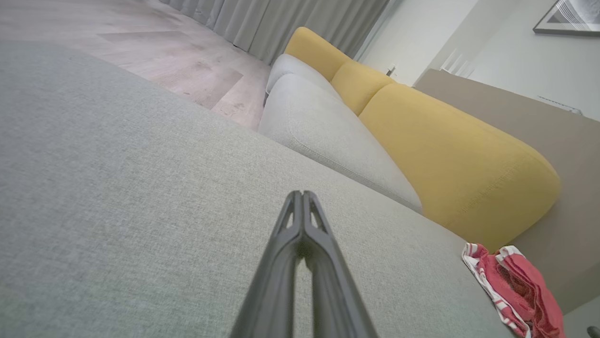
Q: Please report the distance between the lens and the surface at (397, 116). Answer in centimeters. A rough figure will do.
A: Around 125 centimeters
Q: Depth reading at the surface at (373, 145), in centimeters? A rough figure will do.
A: Around 95 centimeters
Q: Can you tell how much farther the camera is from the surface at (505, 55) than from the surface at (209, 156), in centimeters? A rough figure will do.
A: Around 123 centimeters
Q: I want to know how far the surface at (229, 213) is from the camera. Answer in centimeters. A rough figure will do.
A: Around 21 centimeters
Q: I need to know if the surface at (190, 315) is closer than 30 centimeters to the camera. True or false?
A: True
